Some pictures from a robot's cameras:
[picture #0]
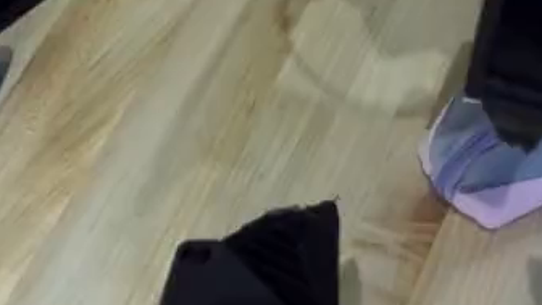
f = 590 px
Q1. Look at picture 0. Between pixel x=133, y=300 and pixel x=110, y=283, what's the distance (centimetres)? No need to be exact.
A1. 2 centimeters

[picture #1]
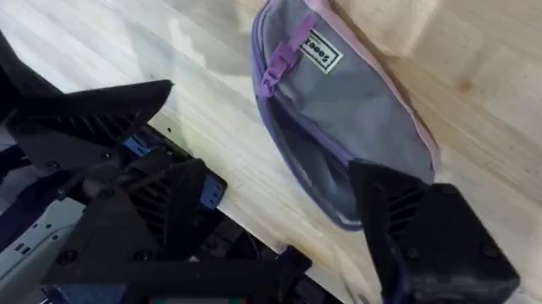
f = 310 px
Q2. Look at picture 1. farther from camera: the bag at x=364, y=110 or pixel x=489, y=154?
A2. Pixel x=489, y=154

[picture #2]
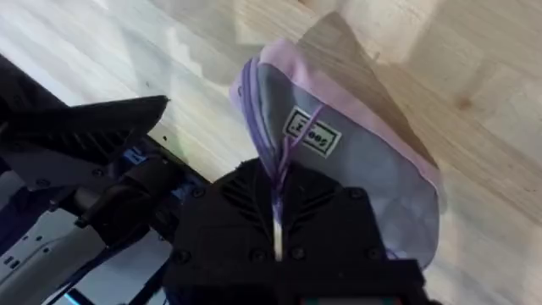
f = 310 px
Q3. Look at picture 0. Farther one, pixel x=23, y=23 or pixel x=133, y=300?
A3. Pixel x=23, y=23

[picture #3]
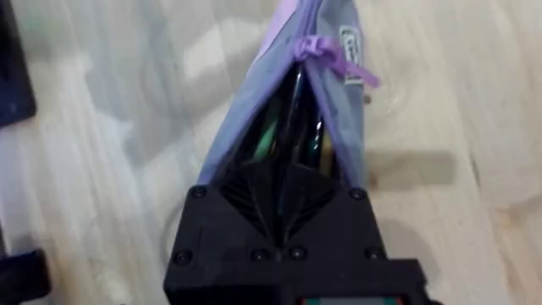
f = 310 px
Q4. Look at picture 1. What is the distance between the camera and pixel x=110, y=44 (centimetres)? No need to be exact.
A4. 43 centimeters

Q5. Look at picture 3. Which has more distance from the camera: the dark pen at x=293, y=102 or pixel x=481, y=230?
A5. Pixel x=481, y=230

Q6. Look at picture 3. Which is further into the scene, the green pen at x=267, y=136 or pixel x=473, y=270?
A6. Pixel x=473, y=270

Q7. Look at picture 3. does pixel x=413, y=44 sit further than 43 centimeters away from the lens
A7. No

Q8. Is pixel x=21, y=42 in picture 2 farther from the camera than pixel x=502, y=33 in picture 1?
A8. Yes

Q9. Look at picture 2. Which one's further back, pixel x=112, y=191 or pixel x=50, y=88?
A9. Pixel x=50, y=88

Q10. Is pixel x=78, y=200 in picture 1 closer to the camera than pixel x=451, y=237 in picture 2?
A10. No

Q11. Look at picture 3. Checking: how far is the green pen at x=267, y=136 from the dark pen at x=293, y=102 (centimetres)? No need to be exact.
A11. 3 centimeters

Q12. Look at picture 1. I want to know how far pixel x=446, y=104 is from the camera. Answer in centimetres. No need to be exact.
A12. 27 centimeters

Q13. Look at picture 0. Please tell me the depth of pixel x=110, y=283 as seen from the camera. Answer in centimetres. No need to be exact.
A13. 38 centimeters

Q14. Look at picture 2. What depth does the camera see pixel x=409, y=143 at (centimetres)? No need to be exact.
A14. 29 centimeters

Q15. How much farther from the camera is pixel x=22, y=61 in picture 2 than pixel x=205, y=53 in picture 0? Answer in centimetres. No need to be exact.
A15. 10 centimeters

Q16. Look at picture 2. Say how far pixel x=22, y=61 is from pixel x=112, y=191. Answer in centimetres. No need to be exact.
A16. 34 centimeters

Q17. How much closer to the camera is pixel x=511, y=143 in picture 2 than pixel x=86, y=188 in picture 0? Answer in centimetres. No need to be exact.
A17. 15 centimeters

